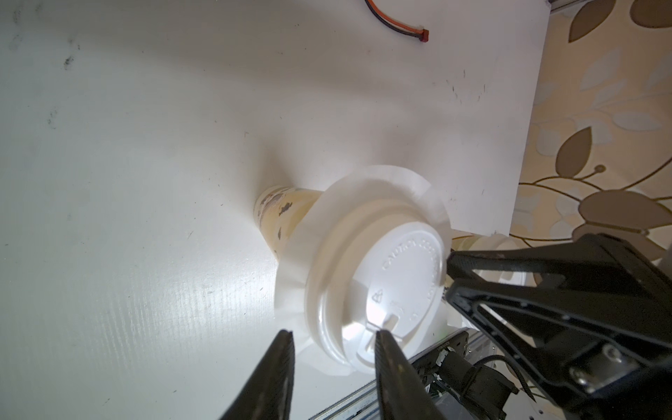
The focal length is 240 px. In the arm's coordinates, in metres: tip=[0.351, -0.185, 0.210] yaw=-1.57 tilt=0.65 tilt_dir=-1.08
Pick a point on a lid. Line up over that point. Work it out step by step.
Lid: pixel (399, 283)
Where the gripper would land: (317, 322)
Gap right in the picture ≈ 0.042 m
Gap up in the picture ≈ 0.011 m
Picture right, in the arm's axes = (cos(yaw), sin(yaw)) = (cos(-1.57), sin(-1.57)) = (0.001, -1.000)
Picture up, in the arm's axes = (-sin(yaw), cos(yaw)) = (1.000, 0.001)
Move = gap right × picture right + gap up × picture up = 0.042 × (0.001, -1.000) + 0.011 × (1.000, 0.001) = (0.011, -0.042) m
Goal = tip + move = (0.351, -0.185) + (0.011, -0.042) = (0.362, -0.227) m
Distance to move = √(0.011² + (-0.042)²) = 0.043 m
Lined up before the move (within 0.02 m)? 0.043 ≥ 0.02, so no
